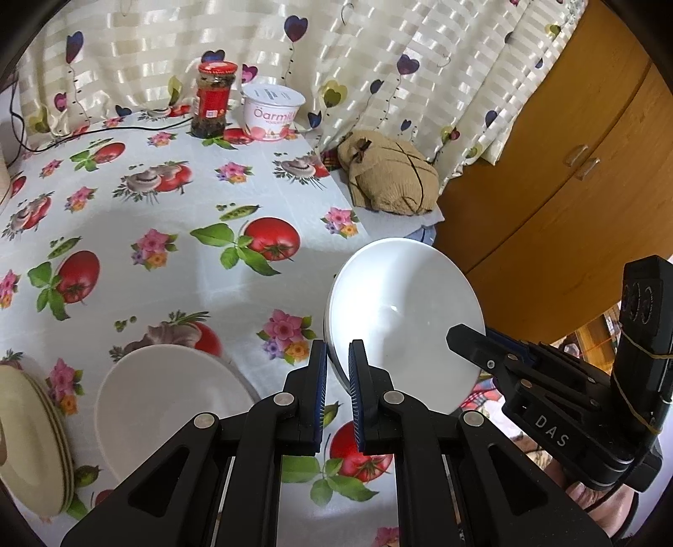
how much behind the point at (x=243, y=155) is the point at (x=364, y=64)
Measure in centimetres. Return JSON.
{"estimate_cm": 6.3}
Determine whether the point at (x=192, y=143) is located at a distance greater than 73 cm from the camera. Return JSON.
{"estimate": false}
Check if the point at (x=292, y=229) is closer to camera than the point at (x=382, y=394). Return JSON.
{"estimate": false}
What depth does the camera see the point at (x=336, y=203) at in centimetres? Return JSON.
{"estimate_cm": 37.0}
